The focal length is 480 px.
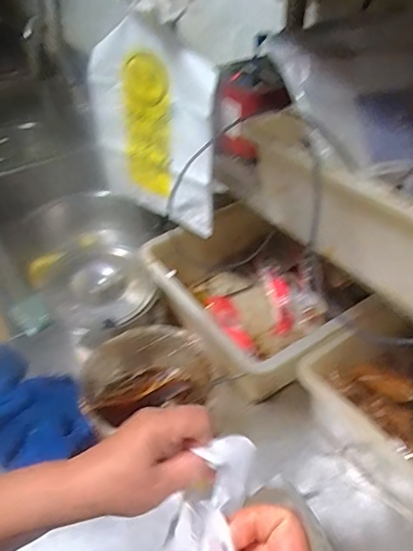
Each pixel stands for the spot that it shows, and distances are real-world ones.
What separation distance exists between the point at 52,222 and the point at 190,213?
0.80 m

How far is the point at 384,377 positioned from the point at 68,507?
45.3 cm

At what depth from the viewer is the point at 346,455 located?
26.05 inches

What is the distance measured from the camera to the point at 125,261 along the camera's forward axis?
2.529 ft

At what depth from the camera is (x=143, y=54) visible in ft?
2.13

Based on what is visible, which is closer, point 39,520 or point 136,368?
point 39,520

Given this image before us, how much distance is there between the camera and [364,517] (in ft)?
1.99

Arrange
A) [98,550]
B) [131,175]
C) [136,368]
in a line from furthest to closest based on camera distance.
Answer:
1. [131,175]
2. [136,368]
3. [98,550]

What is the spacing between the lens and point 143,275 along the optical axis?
773mm

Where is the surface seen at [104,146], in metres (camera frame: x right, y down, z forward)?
(-0.178, -0.225, 0.827)

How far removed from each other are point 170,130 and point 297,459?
1.634 ft

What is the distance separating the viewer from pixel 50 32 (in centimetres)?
164.5

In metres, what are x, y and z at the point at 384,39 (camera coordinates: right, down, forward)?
(0.213, -0.281, 0.555)

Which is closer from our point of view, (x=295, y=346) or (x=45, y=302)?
(x=295, y=346)

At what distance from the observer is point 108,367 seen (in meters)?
0.69

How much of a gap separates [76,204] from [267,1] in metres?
0.76

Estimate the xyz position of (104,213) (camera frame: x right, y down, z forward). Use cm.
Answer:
(-30.8, -18.7, 144.5)

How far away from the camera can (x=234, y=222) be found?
91.4 cm

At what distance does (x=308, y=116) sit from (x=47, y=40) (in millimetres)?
1505

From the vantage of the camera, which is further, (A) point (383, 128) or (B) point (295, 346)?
(B) point (295, 346)

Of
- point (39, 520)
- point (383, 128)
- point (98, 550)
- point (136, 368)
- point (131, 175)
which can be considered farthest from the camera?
point (131, 175)

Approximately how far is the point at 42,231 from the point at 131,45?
951mm

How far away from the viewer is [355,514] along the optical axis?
607 millimetres
